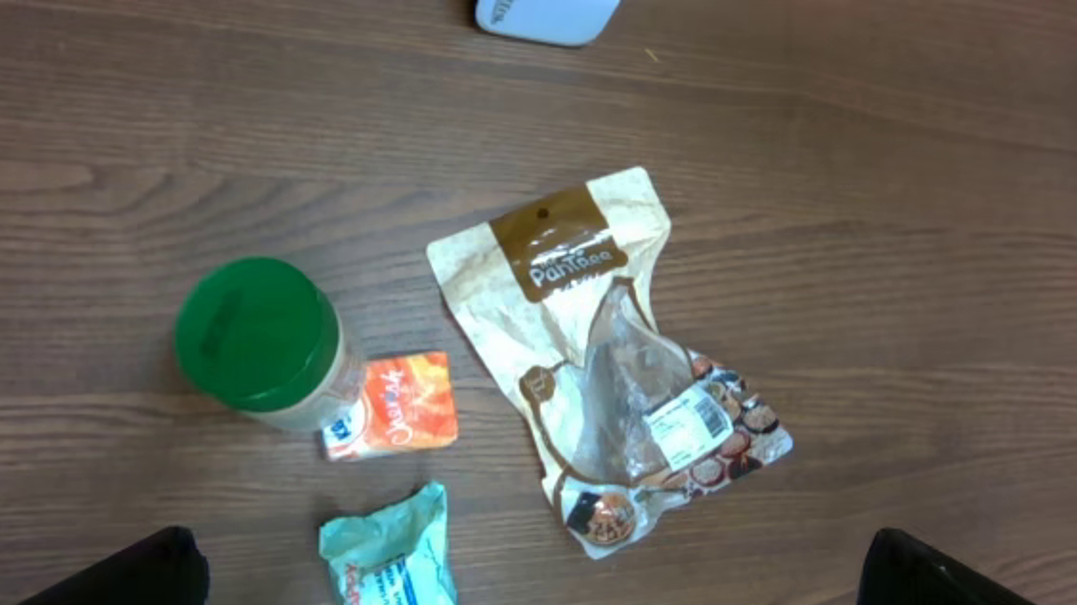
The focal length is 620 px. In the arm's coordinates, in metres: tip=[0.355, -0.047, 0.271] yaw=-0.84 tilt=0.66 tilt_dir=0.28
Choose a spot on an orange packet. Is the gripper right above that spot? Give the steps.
Orange packet: at (400, 420)
Spot straight below the gripper: (351, 463)
Error right in the picture ≈ 0.025 m
Error up in the picture ≈ 0.023 m
Picture right, in the arm's axes = (cos(yaw), sin(yaw)) = (cos(-0.84), sin(-0.84)) = (0.667, -0.745)
Picture up, in the arm's axes = (-sin(yaw), cos(yaw)) = (0.745, 0.667)
Move = error right * picture right + error up * picture up = 0.025 * (0.667, -0.745) + 0.023 * (0.745, 0.667) = (0.034, -0.003) m
Target = tip + move = (0.355, -0.047) + (0.034, -0.003) = (0.389, -0.050) m
Length of the move = sqrt(0.034^2 + (-0.003)^2) = 0.034 m
Lined up (within 0.02 m)? 0.034 >= 0.02, so no
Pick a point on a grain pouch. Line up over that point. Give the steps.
Grain pouch: at (654, 428)
Spot straight below the gripper: (351, 463)
Error right in the picture ≈ 0.177 m
Error up in the picture ≈ 0.020 m
Picture right, in the arm's axes = (cos(yaw), sin(yaw)) = (cos(-0.84), sin(-0.84)) = (0.667, -0.745)
Picture up, in the arm's axes = (-sin(yaw), cos(yaw)) = (0.745, 0.667)
Move = error right * picture right + error up * picture up = 0.177 * (0.667, -0.745) + 0.020 * (0.745, 0.667) = (0.133, -0.119) m
Target = tip + move = (0.355, -0.047) + (0.133, -0.119) = (0.488, -0.166) m
Length of the move = sqrt(0.133^2 + (-0.119)^2) = 0.178 m
Lined up to begin with (within 0.02 m)? 0.178 >= 0.02, so no
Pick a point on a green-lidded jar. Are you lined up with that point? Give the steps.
Green-lidded jar: at (268, 354)
Spot straight below the gripper: (351, 463)
Error right in the picture ≈ -0.042 m
Error up in the picture ≈ 0.051 m
Picture right, in the arm's axes = (cos(yaw), sin(yaw)) = (cos(-0.84), sin(-0.84)) = (0.667, -0.745)
Picture up, in the arm's axes = (-sin(yaw), cos(yaw)) = (0.745, 0.667)
Move = error right * picture right + error up * picture up = -0.042 * (0.667, -0.745) + 0.051 * (0.745, 0.667) = (0.010, 0.065) m
Target = tip + move = (0.355, -0.047) + (0.010, 0.065) = (0.365, 0.018) m
Length of the move = sqrt(0.010^2 + 0.065^2) = 0.066 m
Lined up (within 0.02 m)? 0.066 >= 0.02, so no
